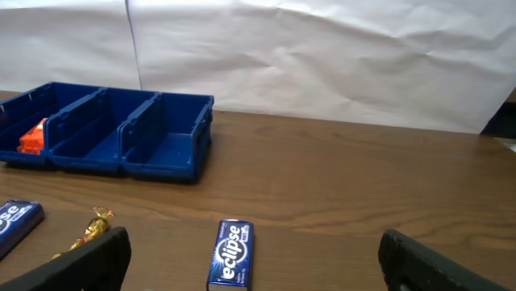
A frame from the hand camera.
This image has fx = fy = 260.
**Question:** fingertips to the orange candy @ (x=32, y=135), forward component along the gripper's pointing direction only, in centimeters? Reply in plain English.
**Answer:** Ignoring sideways offset, the orange candy @ (x=32, y=135) is ahead of the fingertips along the gripper's pointing direction by 26.6 cm.

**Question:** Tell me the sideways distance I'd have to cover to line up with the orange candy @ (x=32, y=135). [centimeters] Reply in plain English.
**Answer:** The arm's lateral step to align the jaws with the orange candy @ (x=32, y=135) is 33.2 cm left.

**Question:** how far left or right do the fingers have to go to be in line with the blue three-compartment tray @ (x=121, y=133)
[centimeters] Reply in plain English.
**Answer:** I need to move sideways to line up with the blue three-compartment tray @ (x=121, y=133), and the move is 18.2 cm left.

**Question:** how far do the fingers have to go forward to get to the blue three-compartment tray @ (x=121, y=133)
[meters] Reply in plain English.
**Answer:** The forward offset of the blue three-compartment tray @ (x=121, y=133) from the gripper's fingertips along the gripper's pointing direction is 0.237 m.

